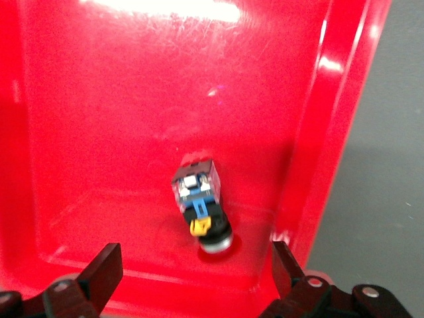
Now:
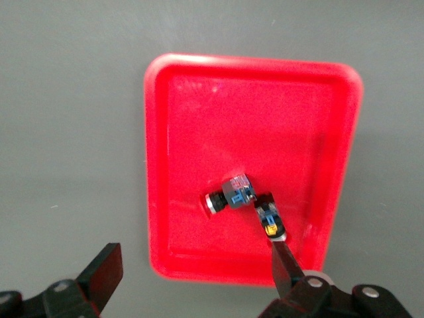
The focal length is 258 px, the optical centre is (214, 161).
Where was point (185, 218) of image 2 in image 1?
[61, 194]
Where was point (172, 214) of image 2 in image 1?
[38, 186]
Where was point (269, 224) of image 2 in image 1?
[199, 216]
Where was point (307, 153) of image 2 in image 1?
[282, 90]
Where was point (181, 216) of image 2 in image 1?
[54, 191]
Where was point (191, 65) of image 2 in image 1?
out of view
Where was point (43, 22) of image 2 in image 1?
out of view
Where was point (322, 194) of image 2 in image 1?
[304, 171]
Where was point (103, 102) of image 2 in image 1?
out of view
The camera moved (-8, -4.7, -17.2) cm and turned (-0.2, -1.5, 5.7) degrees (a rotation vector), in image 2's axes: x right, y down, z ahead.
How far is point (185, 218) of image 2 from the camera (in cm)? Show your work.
Match in image 1: (61, 194)
Lens distortion: small
With the camera's turn undone = (61, 194) rotated by (0.2, 1.5, -5.7) degrees = (74, 207)
Parallax in x = 74 - 185 = -111 px
Pixels from centre = 74 - 214 = -140 px
Depth = (focal length * move right - pixels from centre * move ahead) / parallax = (258 * (-8) - (-140) * (-17.2)) / (-111) = (-2064 - 2408) / (-111) = -4472 / (-111) = 40.3 cm
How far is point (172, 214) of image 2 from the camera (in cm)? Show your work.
Match in image 1: (38, 186)
Lens distortion: small
With the camera's turn undone = (38, 186) rotated by (0.2, 1.5, -5.7) degrees = (51, 201)
Parallax in x = 51 - 172 = -121 px
Pixels from centre = 51 - 214 = -163 px
Depth = (focal length * move right - pixels from centre * move ahead) / parallax = (258 * (-8) - (-163) * (-17.2)) / (-121) = (-2064 - 2803.6) / (-121) = -4867.6 / (-121) = 40.2 cm
